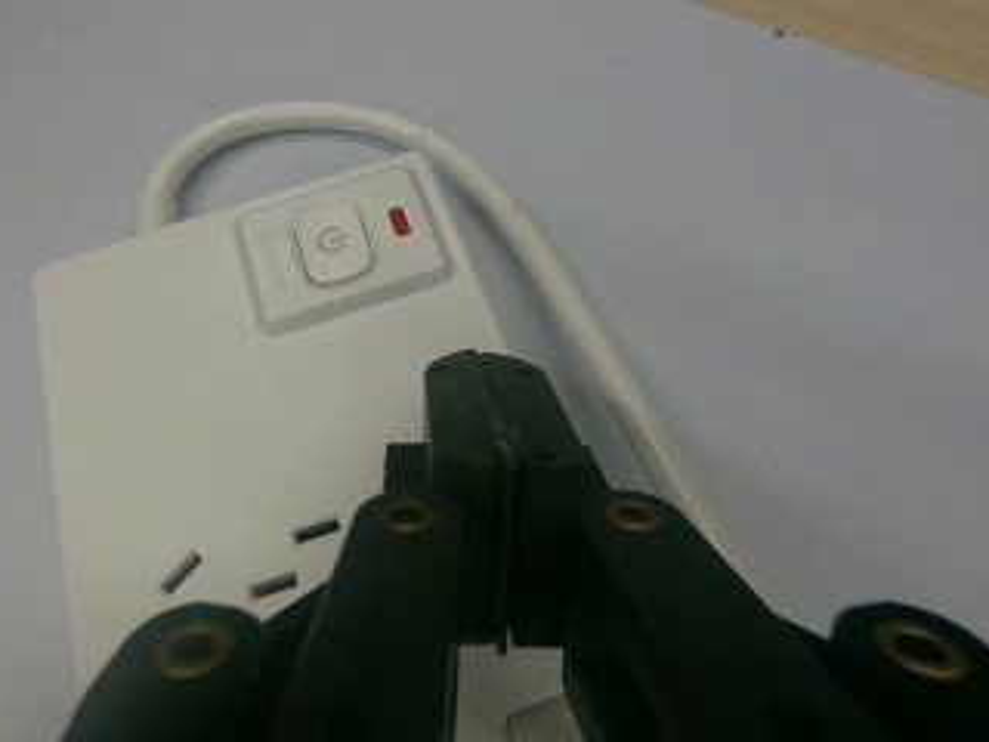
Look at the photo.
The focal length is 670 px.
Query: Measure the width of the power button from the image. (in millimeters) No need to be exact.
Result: 13 millimetres.
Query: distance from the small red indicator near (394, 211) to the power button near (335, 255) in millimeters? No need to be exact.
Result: 15 millimetres.
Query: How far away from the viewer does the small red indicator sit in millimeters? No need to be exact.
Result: 132 millimetres.
